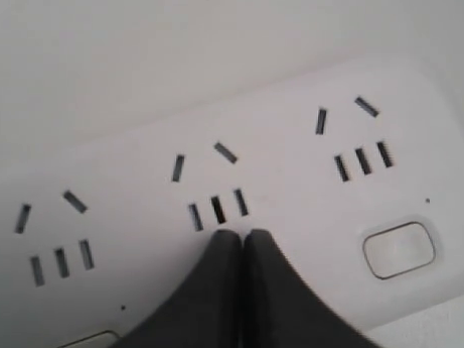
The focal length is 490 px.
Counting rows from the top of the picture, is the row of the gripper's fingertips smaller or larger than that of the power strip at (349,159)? Larger.
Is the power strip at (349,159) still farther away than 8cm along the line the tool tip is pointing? No.
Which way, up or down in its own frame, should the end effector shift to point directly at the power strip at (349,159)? Up.
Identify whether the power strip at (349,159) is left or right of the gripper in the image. right
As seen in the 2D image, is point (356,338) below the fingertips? Yes.
